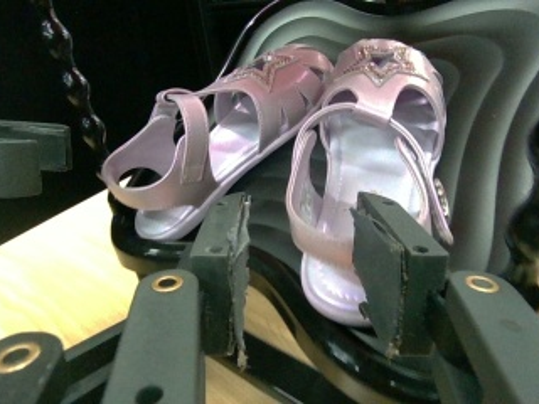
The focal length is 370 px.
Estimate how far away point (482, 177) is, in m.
0.19
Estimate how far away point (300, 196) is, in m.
0.16
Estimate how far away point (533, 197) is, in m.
0.10
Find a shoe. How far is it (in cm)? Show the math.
Location: (379, 118)
Edges: (289, 185), (432, 180)
Apparent size = sqrt((432 - 289)**2 + (185 - 180)**2) = 143 px
True size ~ 5.7 cm
Depth = focal length * true size / apparent size = 370 * 5.7 / 143 = 14.7 cm
